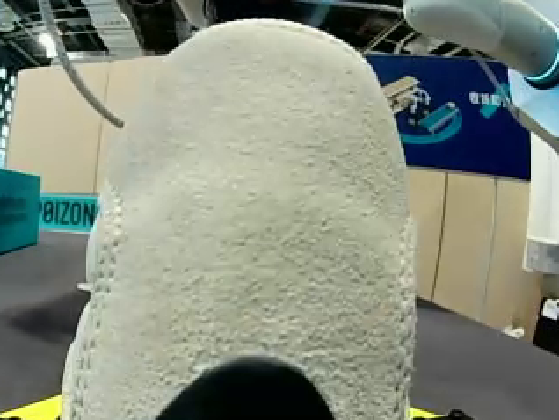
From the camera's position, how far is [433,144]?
6.044 ft

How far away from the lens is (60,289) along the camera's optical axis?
1.088 ft

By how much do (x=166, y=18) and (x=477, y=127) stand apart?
6.098 metres

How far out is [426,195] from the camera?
2.403 meters

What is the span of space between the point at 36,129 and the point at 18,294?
100.12 inches

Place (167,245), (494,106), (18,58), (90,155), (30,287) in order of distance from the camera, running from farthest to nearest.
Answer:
1. (18,58)
2. (90,155)
3. (494,106)
4. (30,287)
5. (167,245)

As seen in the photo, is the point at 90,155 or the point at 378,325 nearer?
the point at 378,325

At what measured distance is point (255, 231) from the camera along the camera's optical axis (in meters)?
0.056

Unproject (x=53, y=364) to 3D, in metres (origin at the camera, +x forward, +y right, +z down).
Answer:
(0.169, -0.127, 0.087)

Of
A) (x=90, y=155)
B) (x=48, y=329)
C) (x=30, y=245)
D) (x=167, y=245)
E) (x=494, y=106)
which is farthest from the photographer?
(x=90, y=155)

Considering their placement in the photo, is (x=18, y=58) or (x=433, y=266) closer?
(x=433, y=266)

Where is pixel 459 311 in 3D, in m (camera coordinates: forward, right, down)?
(2.420, 1.341, 0.691)

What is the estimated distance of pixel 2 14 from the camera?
15.476ft

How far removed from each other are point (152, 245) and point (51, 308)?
0.286m

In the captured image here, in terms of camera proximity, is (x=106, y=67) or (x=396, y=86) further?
(x=106, y=67)

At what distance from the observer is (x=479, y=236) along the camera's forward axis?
240.1 cm

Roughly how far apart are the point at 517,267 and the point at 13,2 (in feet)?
25.646

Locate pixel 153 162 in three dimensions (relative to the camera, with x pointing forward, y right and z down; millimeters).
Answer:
(61, -21, -8)

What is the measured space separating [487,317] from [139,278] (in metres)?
2.972

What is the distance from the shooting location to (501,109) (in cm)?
168.4

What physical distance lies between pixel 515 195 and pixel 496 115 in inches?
40.81

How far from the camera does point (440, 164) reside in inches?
71.80

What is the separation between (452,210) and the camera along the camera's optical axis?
7.876 feet
